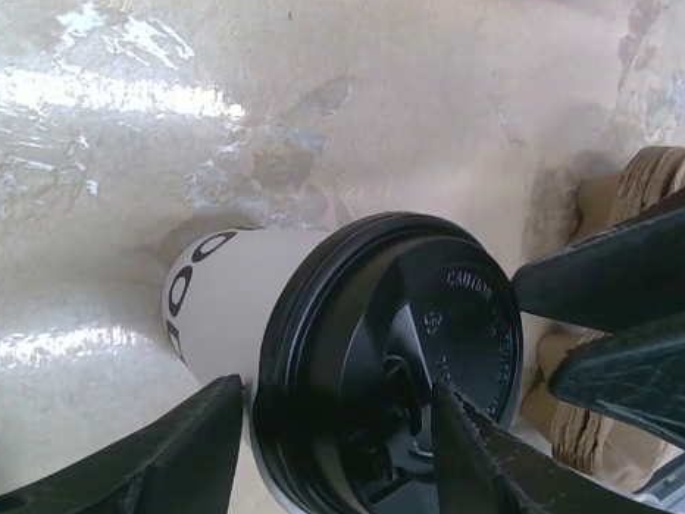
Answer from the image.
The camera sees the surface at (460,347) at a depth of 16 cm.
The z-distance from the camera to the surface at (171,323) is 21 cm.
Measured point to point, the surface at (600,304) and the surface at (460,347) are 5 cm apart.
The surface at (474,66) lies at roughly 31 cm from the camera.
